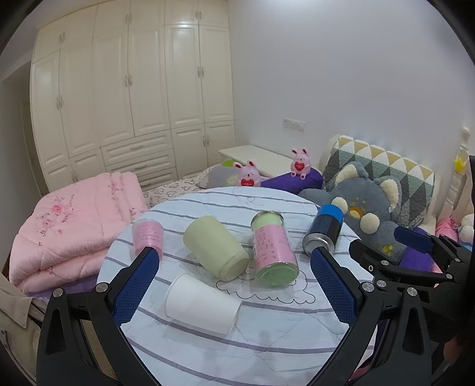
Question: Find a pale yellow cup. Give the pixel, then the depth in inches.
Answer: [215, 248], 11 in

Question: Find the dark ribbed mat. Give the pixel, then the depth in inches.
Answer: no dark ribbed mat visible

Question: At which pixel can you see a pink cup, and how far away, in inches?
Answer: [148, 236], 12 in

Question: Where in the image do you see a cream wardrobe, and how far from the camera (in inches)?
Answer: [133, 89], 56 in

